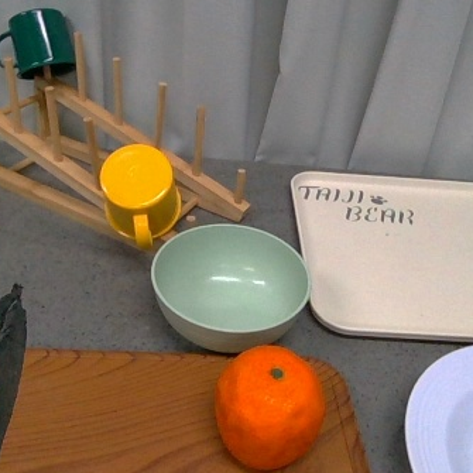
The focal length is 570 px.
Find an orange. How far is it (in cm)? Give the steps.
Pixel: (268, 397)
Opposite edges: (257, 346), (281, 466)
Apparent span = √((281 - 257)² + (466 - 346)²) = 122 px
True span ≈ 7.8 cm
Depth = focal length × true span / apparent span = 570 × 7.8 / 122 = 36.4 cm
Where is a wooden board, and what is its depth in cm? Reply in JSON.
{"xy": [115, 453], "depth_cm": 38.7}
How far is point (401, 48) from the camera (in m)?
0.648
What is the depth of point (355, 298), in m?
0.549
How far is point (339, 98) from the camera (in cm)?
71.2
